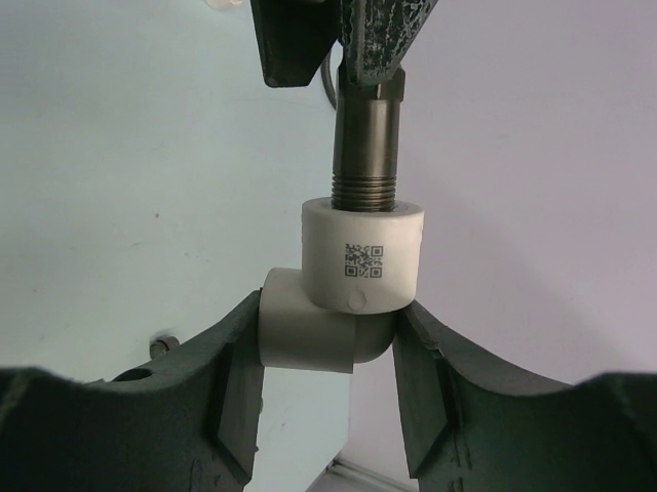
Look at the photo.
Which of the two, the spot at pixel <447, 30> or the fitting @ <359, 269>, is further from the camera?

The spot at pixel <447, 30>

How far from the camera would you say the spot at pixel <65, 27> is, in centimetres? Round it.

31 centimetres

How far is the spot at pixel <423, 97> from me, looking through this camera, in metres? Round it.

0.70 metres

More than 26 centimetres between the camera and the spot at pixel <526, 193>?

Yes

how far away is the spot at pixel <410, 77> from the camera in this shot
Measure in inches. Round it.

28 inches

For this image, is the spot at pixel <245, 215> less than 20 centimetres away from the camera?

No

